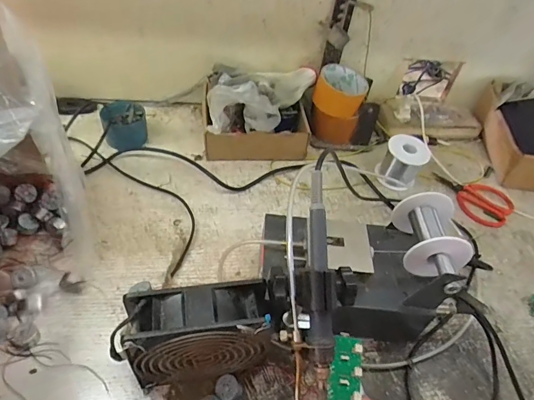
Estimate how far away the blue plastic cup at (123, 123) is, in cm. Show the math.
Opposite edges: (123, 101), (123, 150)
True span ≈ 7.7 cm
Apparent span = 150 − 101 = 49 px
Focal length ≈ 390 px
Depth = focal length × true span ÷ apparent span = 390 × 7.7 ÷ 49 = 61.3 cm
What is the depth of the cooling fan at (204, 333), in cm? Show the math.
Opposite edges: (121, 337), (270, 320)
True span ≈ 13.7 cm
Apparent span = √((270 − 121)² + (337 − 320)²) = 150 px
Depth = focal length × true span ÷ apparent span = 390 × 13.7 ÷ 150 = 35.6 cm
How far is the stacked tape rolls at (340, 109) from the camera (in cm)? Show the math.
Opposite edges: (348, 67), (323, 141)
True span ≈ 13.4 cm
Apparent span = √((348 − 323)² + (141 − 67)²) = 78 px
Depth = focal length × true span ÷ apparent span = 390 × 13.4 ÷ 78 = 67.0 cm
